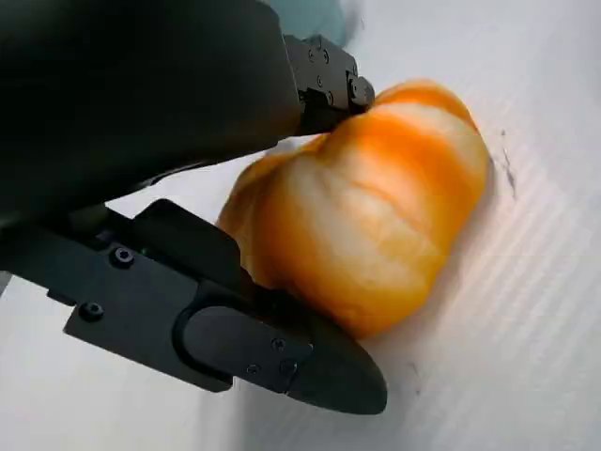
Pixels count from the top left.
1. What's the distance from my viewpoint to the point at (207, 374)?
8 cm
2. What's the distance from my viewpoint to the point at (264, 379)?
9 cm
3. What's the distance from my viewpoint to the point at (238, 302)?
8 cm
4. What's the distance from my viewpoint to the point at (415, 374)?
11 cm
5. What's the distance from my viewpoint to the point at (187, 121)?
6 cm
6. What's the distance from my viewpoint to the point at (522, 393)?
9 cm
